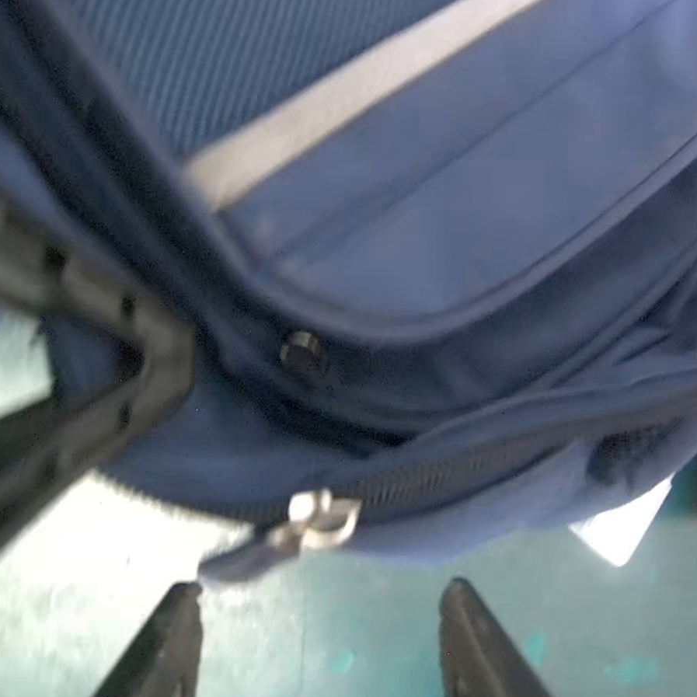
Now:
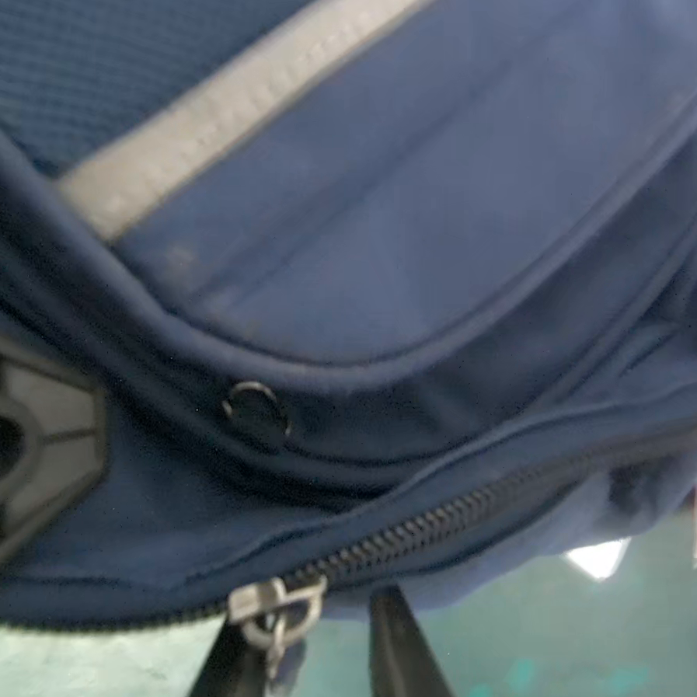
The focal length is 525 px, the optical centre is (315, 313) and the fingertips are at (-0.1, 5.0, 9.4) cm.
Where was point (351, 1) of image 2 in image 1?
[408, 44]
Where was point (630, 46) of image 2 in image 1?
[638, 92]
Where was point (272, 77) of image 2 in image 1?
[343, 98]
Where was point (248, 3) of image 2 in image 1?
[330, 41]
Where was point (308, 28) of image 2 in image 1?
[374, 62]
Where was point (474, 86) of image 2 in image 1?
[502, 117]
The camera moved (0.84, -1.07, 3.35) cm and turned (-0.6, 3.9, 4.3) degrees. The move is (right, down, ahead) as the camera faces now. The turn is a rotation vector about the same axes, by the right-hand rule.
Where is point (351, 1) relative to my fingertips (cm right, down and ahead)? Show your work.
In image 1: (408, 44)
Lens distortion: small, but non-square pixels can throw off triangulation
Depth ≈ 9.1 cm
Right of the camera ≈ 0.6 cm
Down from the camera ≈ -5.1 cm
Offset = (right, down, depth) − fingertips = (0.6, -5.1, 9.1) − (-0.1, 5.0, 9.4) = (0.7, -10.1, -0.3) cm
Between the fingers? no
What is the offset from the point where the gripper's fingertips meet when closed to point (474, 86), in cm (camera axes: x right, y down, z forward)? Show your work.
In image 1: (502, 117)
Lens distortion: small, but non-square pixels can throw off triangulation
Depth ≈ 10.6 cm
Right of the camera ≈ 3.2 cm
Down from the camera ≈ -4.3 cm
Offset = (right, down, depth) − fingertips = (3.2, -4.3, 10.6) − (-0.1, 5.0, 9.4) = (3.3, -9.3, 1.2) cm
Between the fingers? no
